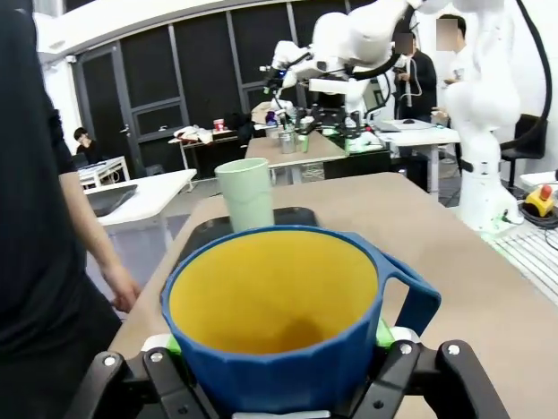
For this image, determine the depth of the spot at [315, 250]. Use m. Approximately 0.13 metres.
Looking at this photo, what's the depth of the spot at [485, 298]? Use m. About 0.35 metres from the camera.
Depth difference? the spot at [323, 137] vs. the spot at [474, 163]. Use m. About 1.63 metres.
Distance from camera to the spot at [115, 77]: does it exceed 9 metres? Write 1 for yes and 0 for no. 0
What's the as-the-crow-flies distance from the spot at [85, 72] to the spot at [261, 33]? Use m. Roughly 2.86 metres.
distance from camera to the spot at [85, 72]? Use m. About 4.21 metres.
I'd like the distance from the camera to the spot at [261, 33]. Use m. I'd say 4.24 metres.
